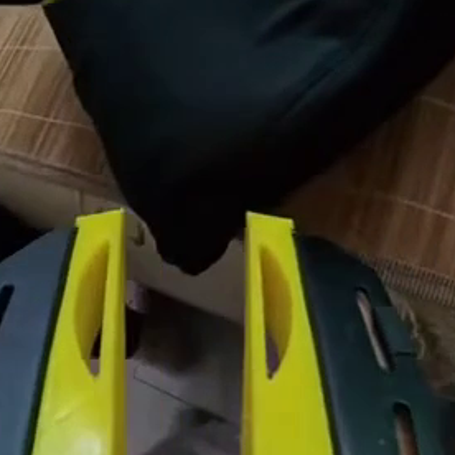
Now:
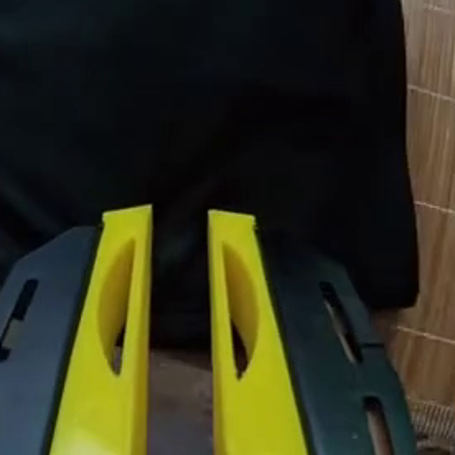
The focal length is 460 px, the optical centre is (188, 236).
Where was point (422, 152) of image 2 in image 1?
out of view
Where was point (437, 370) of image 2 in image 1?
out of view
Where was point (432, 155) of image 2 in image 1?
out of view
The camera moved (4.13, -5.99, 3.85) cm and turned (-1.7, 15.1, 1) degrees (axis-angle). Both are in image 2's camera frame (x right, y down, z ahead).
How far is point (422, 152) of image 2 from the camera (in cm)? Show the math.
Match in image 1: out of view, so can't triangulate
Depth by eye ~ 28.8 cm
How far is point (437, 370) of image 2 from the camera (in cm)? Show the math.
Match in image 1: out of view, so can't triangulate
Depth by eye ~ 25.4 cm
